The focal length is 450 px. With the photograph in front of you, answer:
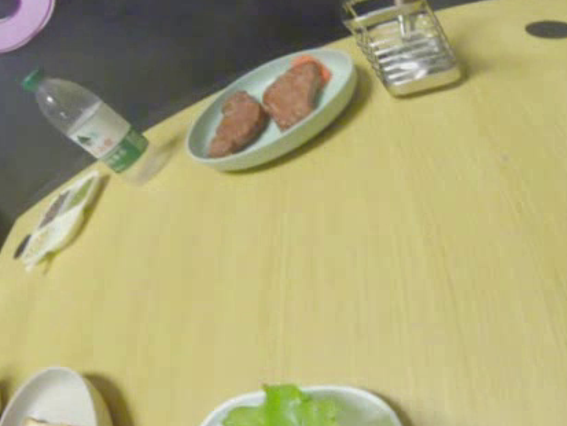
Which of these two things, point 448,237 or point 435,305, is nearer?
point 435,305

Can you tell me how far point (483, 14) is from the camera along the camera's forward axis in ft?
1.574

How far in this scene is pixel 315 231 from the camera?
13.27 inches

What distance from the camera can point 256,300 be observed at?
12.59 inches

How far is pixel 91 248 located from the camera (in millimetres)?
546

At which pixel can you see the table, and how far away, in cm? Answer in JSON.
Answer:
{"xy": [522, 272], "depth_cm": 22.6}

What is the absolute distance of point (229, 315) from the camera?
1.056 feet

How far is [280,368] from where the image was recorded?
0.868ft

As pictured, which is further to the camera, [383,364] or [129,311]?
[129,311]

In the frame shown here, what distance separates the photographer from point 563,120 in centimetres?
29.1

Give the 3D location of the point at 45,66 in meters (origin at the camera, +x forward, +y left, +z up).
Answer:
(0.725, 0.435, 0.347)

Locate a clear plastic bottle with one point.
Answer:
[88,121]

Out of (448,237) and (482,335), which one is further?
(448,237)

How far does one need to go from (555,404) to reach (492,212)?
0.470 ft

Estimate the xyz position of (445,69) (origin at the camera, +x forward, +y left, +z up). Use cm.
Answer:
(37.2, -13.8, 15.7)

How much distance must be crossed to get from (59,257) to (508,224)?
0.575 meters

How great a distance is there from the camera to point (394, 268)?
274 millimetres

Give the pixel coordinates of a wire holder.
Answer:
(402,46)

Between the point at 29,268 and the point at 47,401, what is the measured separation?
301mm

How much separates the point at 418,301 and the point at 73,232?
0.515 metres
